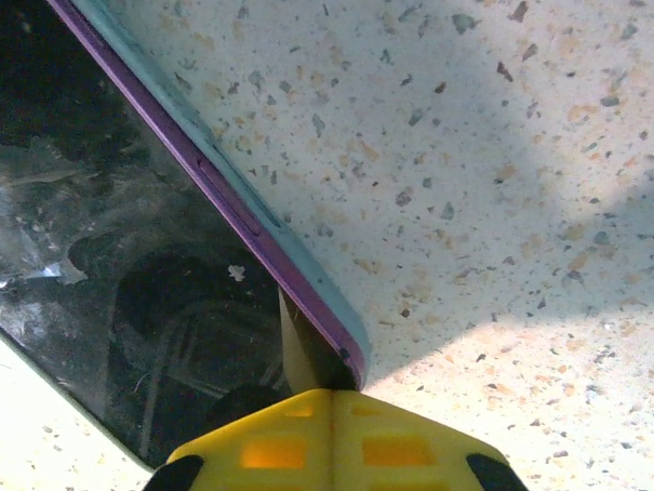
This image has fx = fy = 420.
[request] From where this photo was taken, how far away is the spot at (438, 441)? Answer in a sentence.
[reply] In camera coordinates, the spot at (438, 441) has a depth of 2.6 in.
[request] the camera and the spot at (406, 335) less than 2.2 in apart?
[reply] nope
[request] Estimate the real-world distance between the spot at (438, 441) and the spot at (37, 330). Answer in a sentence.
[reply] The straight-line distance between the spot at (438, 441) and the spot at (37, 330) is 3.9 in.
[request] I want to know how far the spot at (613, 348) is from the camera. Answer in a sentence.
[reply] The camera sees the spot at (613, 348) at a depth of 3.9 in.
